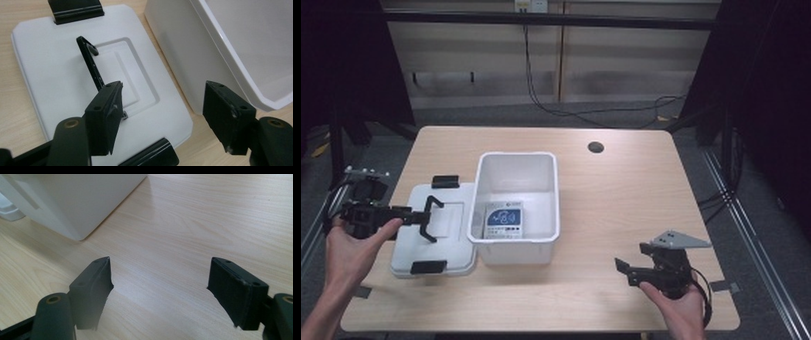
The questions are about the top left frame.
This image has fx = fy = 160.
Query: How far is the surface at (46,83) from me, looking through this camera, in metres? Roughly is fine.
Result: I'd say 0.19 m.
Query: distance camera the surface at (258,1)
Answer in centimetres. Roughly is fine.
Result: Roughly 27 cm from the viewpoint.
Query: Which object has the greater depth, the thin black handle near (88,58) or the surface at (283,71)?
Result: My answer is the surface at (283,71).
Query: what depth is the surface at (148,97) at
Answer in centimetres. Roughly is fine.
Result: Estimated at 23 cm.
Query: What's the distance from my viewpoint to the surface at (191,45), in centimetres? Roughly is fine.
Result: Close to 21 cm.
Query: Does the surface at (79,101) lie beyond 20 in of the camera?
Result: no
